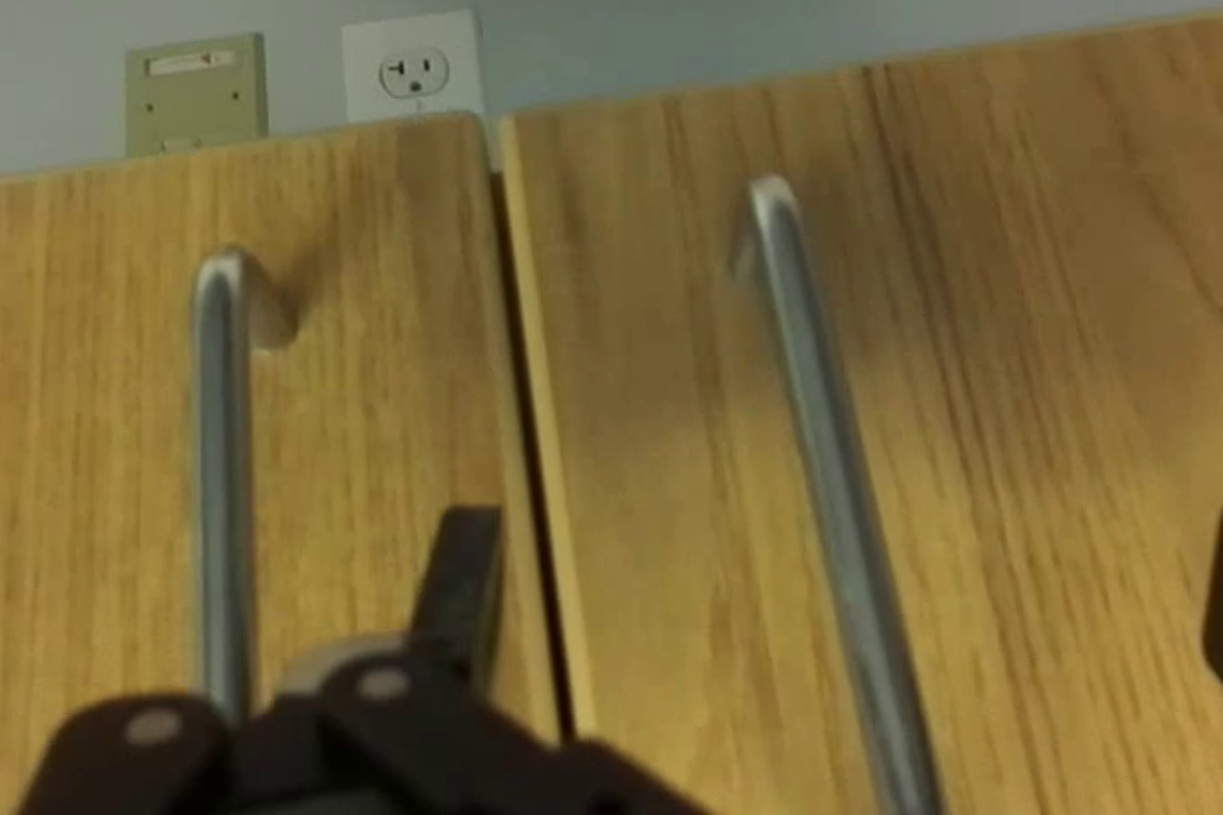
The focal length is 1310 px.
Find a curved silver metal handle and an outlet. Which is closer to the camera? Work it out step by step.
Curved silver metal handle: at (776, 257), depth: about 17.9 cm
Outlet: at (410, 56), depth: about 65.1 cm
Comparison: 17.9 < 65.1
Closer: curved silver metal handle
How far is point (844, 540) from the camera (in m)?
0.163
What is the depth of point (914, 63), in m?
0.225
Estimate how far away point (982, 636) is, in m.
0.186
